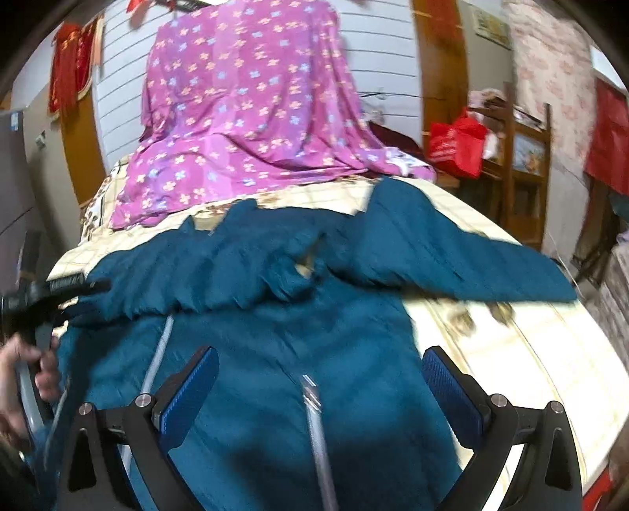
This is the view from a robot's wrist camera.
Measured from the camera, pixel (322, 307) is 11 inches away.
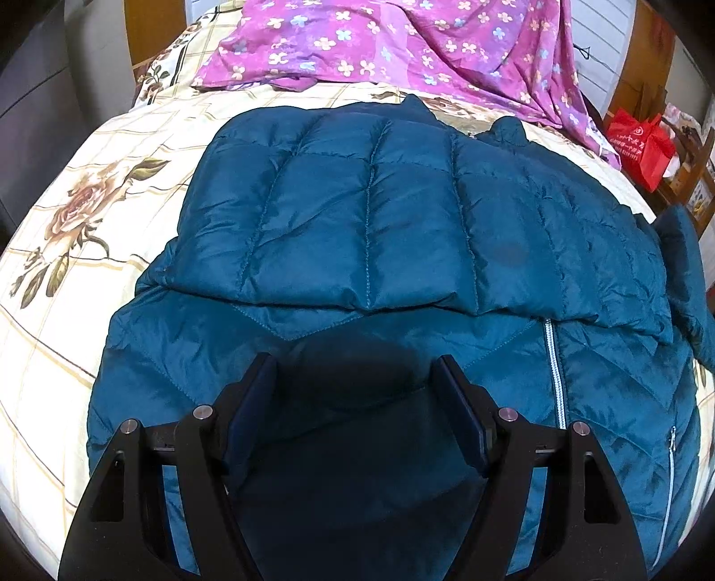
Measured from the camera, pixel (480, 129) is 14 inches away.
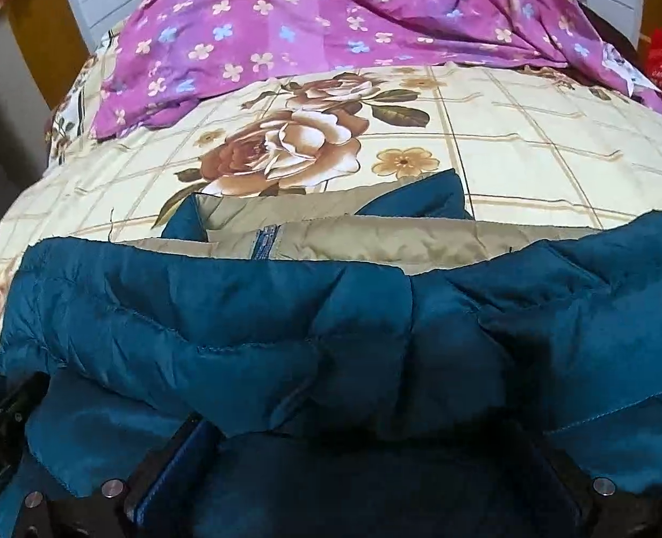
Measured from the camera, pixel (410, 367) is 4 inches away.
